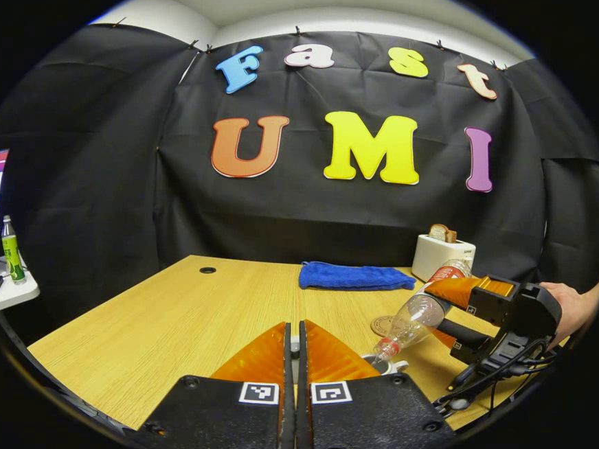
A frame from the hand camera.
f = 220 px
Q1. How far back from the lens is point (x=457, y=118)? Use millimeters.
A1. 630 millimeters

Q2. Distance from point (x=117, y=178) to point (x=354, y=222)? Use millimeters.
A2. 918 millimeters

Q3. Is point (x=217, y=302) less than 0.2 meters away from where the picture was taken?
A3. no

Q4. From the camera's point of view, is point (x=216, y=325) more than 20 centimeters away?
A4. yes

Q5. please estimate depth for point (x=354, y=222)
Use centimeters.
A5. 75.2 centimeters

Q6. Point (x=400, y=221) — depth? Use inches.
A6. 28.9 inches

